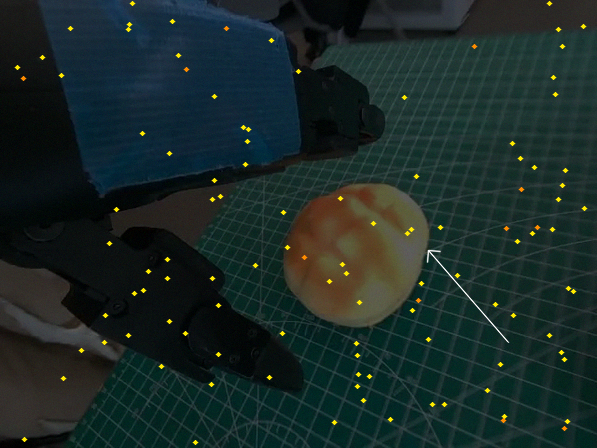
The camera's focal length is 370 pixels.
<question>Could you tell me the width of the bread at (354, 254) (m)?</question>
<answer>About 0.068 m</answer>
